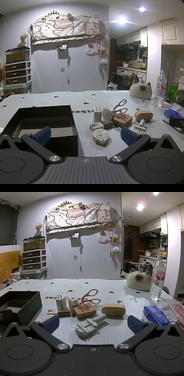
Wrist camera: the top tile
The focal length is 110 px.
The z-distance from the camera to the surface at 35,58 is 130 centimetres.
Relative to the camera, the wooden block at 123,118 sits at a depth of 39 centimetres.
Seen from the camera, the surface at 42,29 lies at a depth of 118 centimetres.
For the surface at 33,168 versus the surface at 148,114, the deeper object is the surface at 148,114.
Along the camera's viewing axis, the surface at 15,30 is 108 centimetres out.
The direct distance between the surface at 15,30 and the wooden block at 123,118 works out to 178 centimetres.
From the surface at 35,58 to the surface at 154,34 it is 224 centimetres.
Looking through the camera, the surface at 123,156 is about 6 centimetres away.
